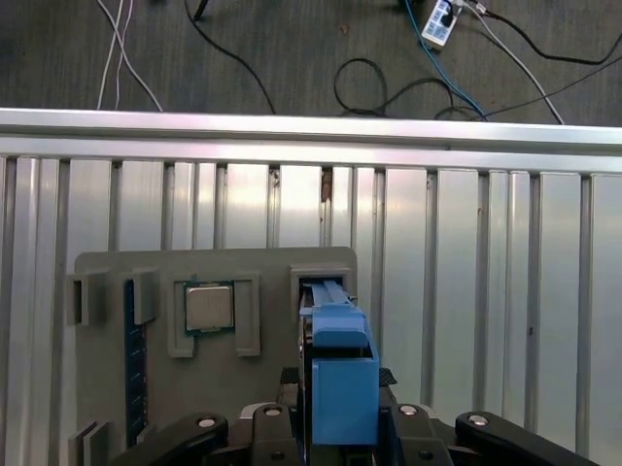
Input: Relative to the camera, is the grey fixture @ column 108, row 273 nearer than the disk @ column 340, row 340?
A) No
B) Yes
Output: A)
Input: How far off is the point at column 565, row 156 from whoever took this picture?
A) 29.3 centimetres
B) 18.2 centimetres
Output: A)
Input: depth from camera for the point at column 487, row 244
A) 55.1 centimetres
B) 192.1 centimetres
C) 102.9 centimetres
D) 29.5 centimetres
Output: D)
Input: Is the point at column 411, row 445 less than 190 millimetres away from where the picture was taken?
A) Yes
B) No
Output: A)
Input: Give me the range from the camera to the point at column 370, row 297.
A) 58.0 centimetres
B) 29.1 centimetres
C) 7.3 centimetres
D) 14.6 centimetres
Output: B)
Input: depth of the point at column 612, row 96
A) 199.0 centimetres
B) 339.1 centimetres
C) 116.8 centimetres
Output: C)
